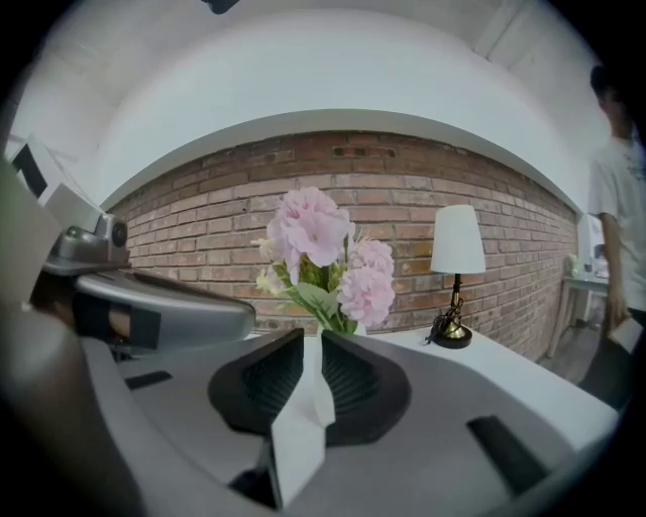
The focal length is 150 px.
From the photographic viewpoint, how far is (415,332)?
428 mm

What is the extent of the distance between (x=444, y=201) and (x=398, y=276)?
0.333 meters

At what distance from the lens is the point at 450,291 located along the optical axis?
0.442m

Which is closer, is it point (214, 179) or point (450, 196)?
point (450, 196)

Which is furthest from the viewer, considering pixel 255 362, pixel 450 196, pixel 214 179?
pixel 214 179

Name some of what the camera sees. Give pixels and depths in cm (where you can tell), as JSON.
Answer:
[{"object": "lamp", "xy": [456, 241], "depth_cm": 29.9}, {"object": "flowers", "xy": [324, 251]}]

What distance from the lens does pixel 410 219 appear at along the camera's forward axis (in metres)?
0.450

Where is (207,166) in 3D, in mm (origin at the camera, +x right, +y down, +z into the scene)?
(-449, -379, 491)

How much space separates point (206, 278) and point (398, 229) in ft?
2.283

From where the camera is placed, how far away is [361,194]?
459 mm

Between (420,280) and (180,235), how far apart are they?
0.927 metres

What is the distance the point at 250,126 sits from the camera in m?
0.361

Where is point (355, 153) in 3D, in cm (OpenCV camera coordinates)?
(13.4, -35.8, 45.6)

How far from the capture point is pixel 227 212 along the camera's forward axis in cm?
48.8

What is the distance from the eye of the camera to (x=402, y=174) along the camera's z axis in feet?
1.470

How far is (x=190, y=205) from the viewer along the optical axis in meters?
0.499

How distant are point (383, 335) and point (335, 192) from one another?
1.615ft

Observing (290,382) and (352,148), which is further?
(352,148)
